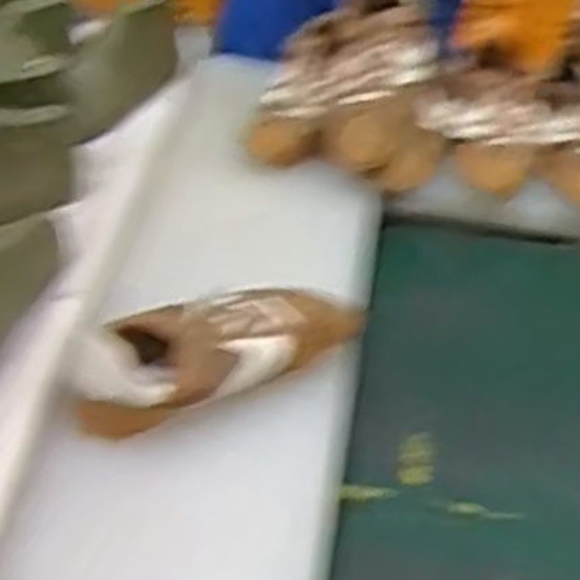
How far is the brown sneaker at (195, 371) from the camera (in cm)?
90.3
